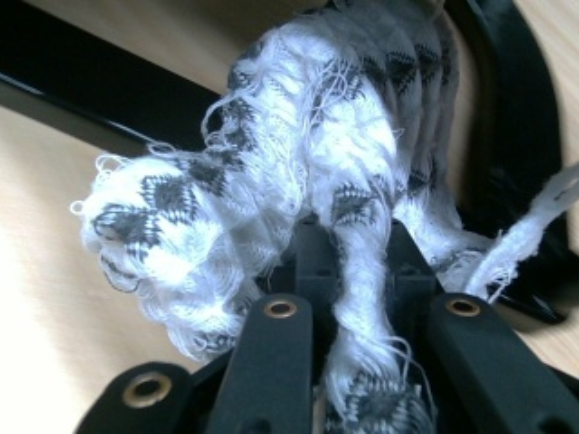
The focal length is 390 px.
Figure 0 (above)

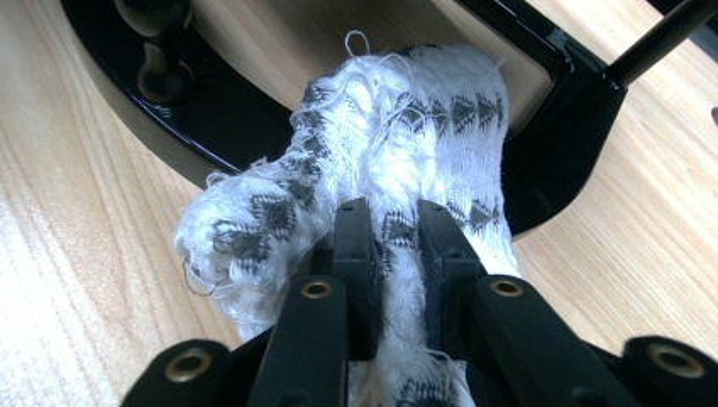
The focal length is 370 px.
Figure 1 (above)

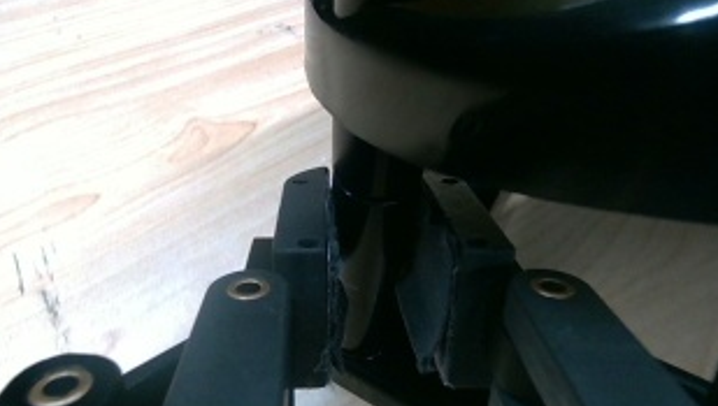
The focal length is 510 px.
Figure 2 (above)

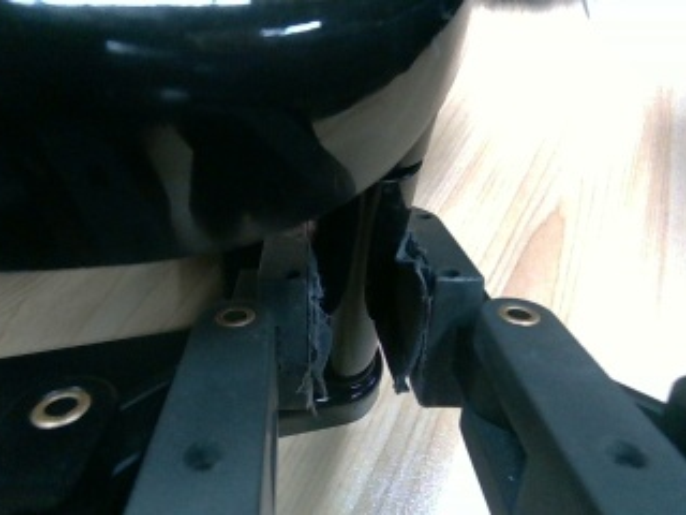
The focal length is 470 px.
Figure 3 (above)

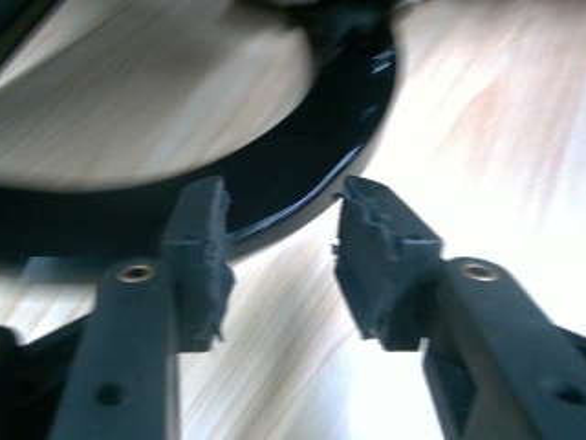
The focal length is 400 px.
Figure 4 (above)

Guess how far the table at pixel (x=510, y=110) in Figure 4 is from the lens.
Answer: 7.9 inches
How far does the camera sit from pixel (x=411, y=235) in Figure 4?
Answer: 3.1 inches
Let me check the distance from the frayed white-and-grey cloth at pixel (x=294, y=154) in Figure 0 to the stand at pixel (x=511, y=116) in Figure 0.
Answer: 5.2 inches
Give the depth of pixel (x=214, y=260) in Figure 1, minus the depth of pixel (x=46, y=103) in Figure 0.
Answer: -1.6 inches
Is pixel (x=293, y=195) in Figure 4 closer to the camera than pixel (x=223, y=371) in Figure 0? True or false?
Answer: False
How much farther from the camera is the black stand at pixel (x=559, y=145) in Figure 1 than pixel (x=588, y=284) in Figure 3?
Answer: 1.0 inches
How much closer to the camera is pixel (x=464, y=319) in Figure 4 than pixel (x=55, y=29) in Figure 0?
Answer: 2.1 inches
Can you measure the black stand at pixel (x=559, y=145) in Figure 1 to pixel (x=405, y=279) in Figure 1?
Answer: 5.9 inches
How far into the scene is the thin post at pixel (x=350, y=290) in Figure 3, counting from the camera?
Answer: 3.6 inches
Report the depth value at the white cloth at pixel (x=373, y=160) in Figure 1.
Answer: 3.7 inches
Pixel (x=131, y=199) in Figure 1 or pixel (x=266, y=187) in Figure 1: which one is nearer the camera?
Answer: Pixel (x=266, y=187) in Figure 1
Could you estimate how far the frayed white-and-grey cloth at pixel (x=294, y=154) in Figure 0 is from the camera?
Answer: 3.6 inches
